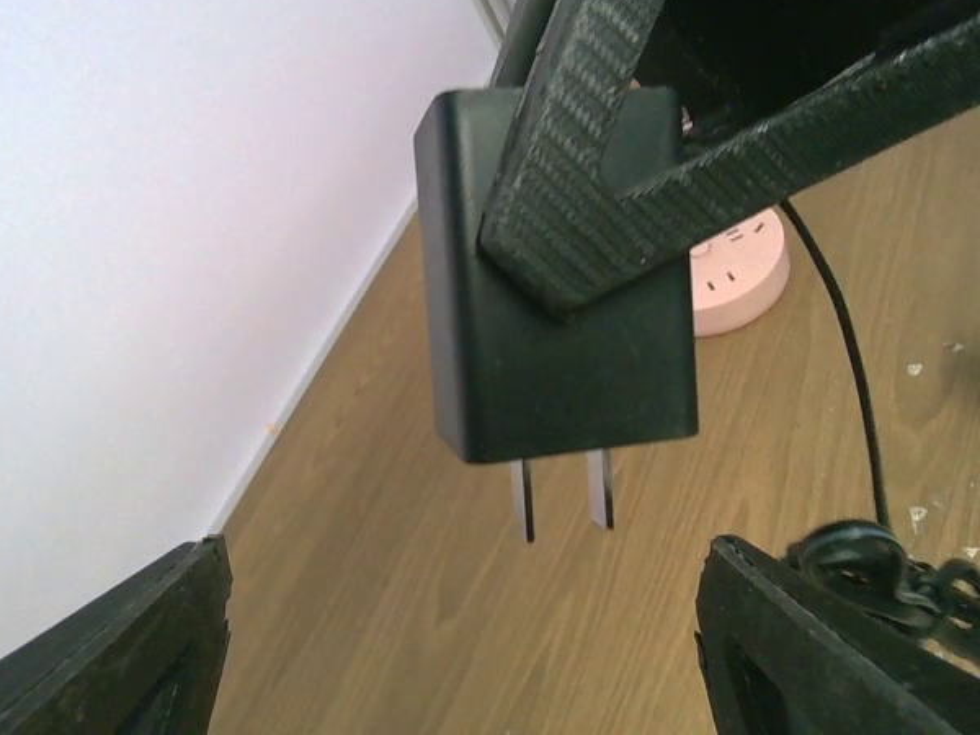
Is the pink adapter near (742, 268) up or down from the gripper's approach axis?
Shift down.
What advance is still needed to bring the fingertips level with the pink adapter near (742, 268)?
Looks like 299 millimeters.
